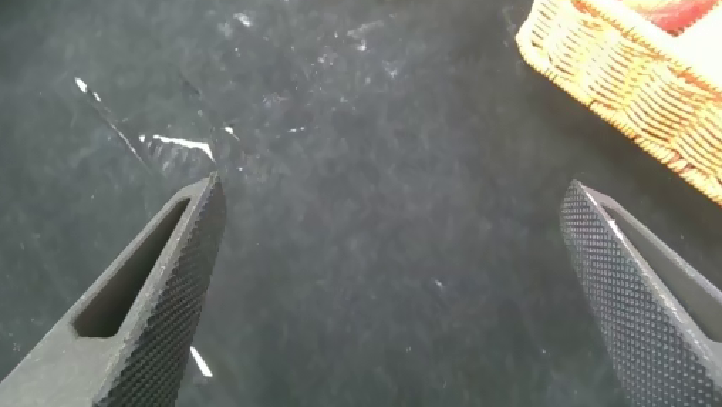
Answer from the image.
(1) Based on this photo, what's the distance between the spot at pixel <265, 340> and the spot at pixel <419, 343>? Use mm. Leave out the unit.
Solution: 83
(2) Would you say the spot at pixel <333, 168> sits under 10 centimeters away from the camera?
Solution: No
